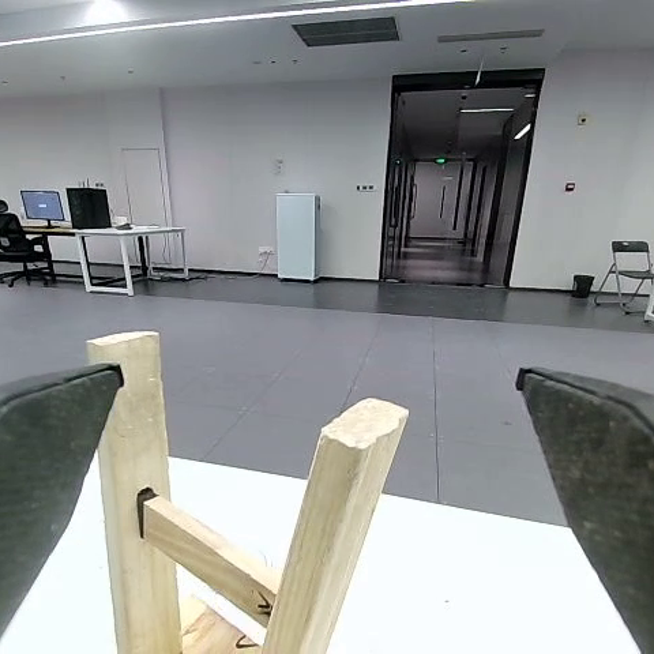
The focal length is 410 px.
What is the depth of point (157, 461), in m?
0.207
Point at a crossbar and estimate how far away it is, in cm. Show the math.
Pixel: (202, 544)
Endpoints: (195, 576), (223, 537)
Span in the image = sqrt((223 - 195)**2 + (576 - 537)**2) = 48 px
Physical span ~ 2.2 cm
Depth = focal length * physical span / span in the image = 410 * 2.2 / 48 = 18.8 cm
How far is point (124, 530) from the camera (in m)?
0.199
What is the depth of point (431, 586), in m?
0.355
